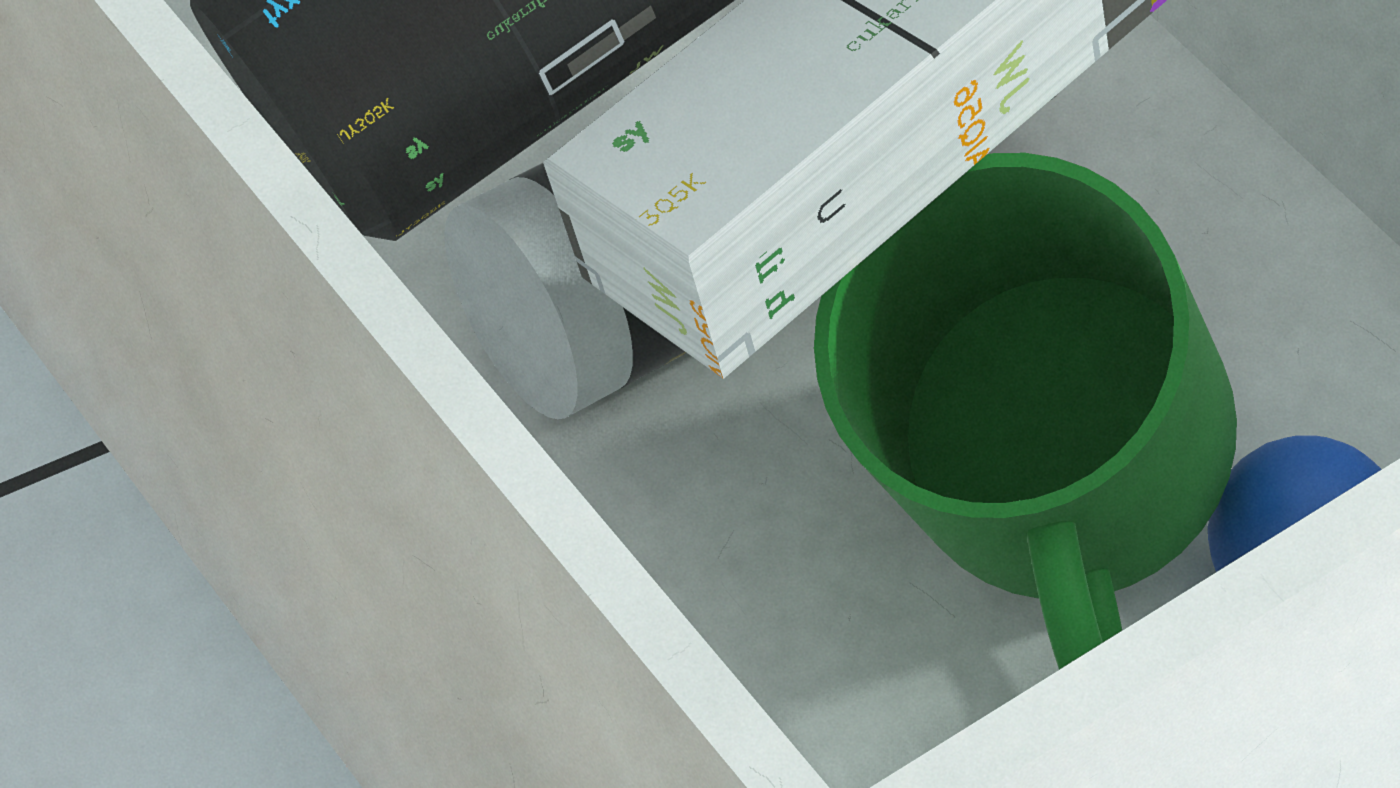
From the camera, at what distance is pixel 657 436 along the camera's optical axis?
755 millimetres

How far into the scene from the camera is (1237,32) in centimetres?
81.7

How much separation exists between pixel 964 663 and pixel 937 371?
67 millimetres

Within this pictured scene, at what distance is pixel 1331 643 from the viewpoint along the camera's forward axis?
56.2cm

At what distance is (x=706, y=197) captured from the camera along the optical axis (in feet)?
2.043

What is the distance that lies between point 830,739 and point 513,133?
154 millimetres

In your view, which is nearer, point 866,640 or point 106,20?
point 106,20

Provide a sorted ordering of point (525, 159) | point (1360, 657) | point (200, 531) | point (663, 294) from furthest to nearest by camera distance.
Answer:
1. point (525, 159)
2. point (200, 531)
3. point (663, 294)
4. point (1360, 657)

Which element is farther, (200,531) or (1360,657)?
(200,531)

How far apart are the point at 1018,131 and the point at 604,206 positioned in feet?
0.708

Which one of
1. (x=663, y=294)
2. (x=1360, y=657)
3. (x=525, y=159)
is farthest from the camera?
(x=525, y=159)

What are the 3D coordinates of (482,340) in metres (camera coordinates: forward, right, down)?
(0.764, -0.051, -0.012)

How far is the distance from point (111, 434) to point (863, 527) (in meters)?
0.171

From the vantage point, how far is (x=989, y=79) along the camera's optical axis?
2.138ft

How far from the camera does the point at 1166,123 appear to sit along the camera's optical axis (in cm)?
82.2

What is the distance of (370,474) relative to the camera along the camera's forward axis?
594 millimetres

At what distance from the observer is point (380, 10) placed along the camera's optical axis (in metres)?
0.627

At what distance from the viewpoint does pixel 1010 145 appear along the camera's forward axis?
81.6 cm

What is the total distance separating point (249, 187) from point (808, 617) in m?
0.202

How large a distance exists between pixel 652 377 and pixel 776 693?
0.297ft

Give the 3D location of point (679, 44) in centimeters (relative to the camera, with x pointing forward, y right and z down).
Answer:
(83.1, -0.5, -8.9)

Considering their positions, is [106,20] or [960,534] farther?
[960,534]

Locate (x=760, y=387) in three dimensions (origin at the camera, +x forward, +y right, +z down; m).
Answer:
(0.766, 0.014, -0.002)
